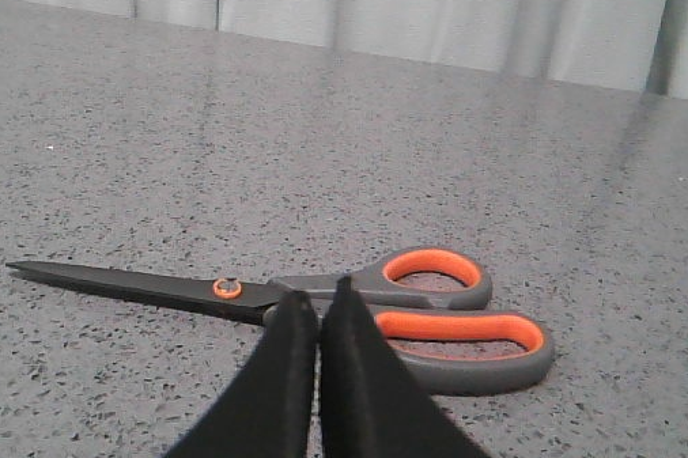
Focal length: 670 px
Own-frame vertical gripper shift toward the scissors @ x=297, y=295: up
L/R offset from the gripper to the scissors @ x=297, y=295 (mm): left: 4
